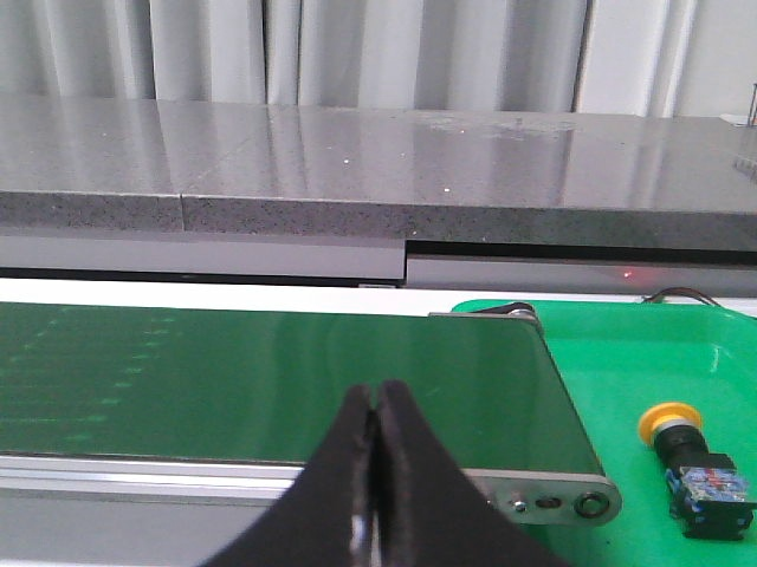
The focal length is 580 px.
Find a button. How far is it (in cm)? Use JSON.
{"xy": [692, 462], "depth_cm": 33.7}
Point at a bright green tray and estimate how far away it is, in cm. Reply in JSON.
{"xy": [639, 353], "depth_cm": 49.9}
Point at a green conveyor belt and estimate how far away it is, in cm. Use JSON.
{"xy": [273, 384], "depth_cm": 33.6}
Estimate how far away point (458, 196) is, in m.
0.597
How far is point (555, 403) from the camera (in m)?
0.324
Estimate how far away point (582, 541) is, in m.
0.323
